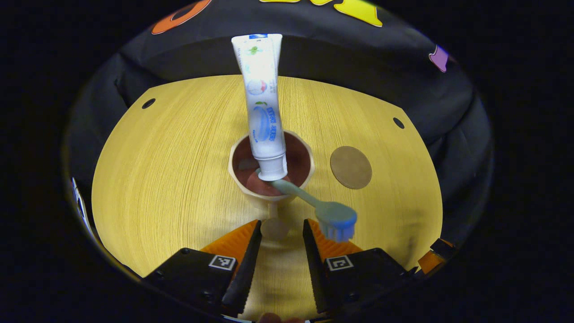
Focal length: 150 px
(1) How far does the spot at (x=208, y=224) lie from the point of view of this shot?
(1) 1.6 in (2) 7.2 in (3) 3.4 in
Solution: (2) 7.2 in
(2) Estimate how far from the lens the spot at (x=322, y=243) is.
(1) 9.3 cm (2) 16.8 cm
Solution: (1) 9.3 cm
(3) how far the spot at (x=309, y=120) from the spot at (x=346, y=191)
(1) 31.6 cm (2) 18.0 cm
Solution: (2) 18.0 cm
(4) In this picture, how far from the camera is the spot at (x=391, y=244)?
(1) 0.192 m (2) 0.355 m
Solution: (1) 0.192 m
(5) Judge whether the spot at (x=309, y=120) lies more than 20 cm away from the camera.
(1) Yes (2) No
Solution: (1) Yes
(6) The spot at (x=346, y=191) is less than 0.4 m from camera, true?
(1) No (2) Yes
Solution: (2) Yes
